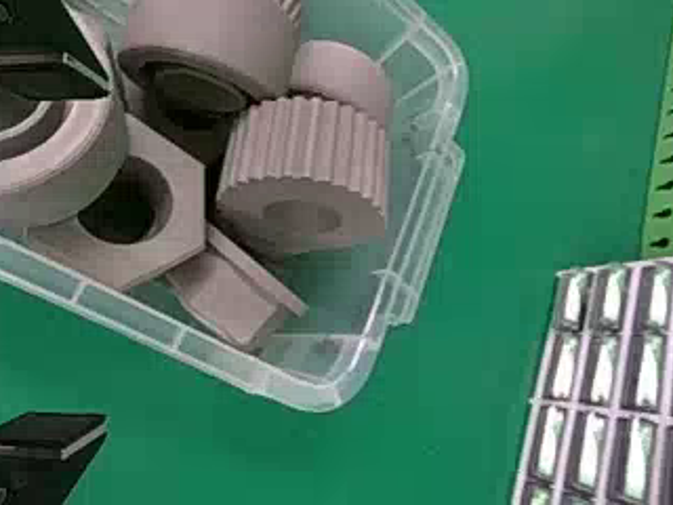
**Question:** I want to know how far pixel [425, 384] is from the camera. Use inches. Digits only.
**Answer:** 17.6

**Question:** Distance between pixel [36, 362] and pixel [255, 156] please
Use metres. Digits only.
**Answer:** 0.204

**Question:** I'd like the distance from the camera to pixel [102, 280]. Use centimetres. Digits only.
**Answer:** 23.2

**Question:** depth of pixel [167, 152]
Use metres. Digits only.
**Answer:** 0.258

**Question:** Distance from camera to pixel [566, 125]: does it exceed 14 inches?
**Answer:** yes

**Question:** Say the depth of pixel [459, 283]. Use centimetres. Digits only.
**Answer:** 48.8

